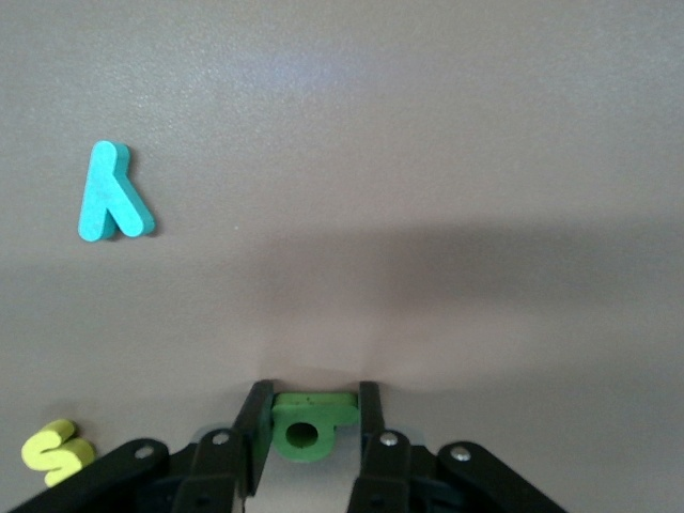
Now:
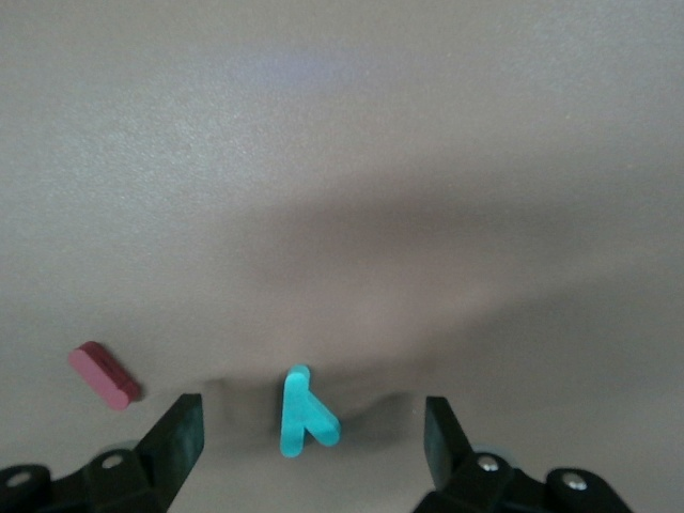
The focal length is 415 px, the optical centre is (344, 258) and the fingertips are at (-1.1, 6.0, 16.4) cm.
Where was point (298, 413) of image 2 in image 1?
[102, 189]
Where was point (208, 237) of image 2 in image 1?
out of view
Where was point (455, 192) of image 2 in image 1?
out of view
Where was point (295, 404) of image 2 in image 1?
[99, 177]
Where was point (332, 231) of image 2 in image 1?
out of view
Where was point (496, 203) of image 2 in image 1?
out of view
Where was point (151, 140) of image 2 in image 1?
out of view
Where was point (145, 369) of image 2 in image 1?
out of view
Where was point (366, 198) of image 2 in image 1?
out of view
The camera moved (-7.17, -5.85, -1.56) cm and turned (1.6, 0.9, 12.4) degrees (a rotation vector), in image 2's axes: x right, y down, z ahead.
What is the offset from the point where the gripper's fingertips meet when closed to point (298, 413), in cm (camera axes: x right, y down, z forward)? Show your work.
Match in image 1: (102, 189)
Lens distortion: small
With the camera's turn undone = (102, 189) rotated by (-1.6, -0.9, -12.4) degrees = (86, 255)
Parallax in x = 86 - 298 = -212 px
Pixels from centre = 86 - 344 = -258 px
Depth = (focal length · move right - pixels from centre · move ahead) / parallax = (415 · (-7.17) - (-258) · (-1.56)) / (-212) = (-2975.55 - 402.48) / (-212) = -3378.03 / (-212) = 15.9 cm
Right of the camera = (x - centre x) · depth / focal length = (298 - 344) · 15.9 / 415 = -1.8 cm
Down from the camera = (y - centre y) · depth / focal length = (413 - 258) · 15.9 / 415 = 5.9 cm
From the fingertips = (right, down, depth) - fingertips = (-1.8, 5.9, 15.9) - (-1.1, 6.0, 16.4) = (-0.7, -0.1, -0.5) cm
Would closing now pinch that exact spot? yes
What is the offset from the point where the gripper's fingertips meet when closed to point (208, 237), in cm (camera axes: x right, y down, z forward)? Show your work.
Match in image 1: out of view, so can't triangulate
Depth ≈ 15.0 cm
Right of the camera = (x - centre x) · depth / focal length = (208 - 344) · 15.0 / 415 = -4.9 cm
Down from the camera = (y - centre y) · depth / focal length = (237 - 258) · 15.0 / 415 = -0.8 cm
From the fingertips = (right, down, depth) - fingertips = (-4.9, -0.8, 15.0) - (-1.1, 6.0, 16.4) = (-3.8, -6.8, -1.4) cm
Would closing now pinch that exact spot? no
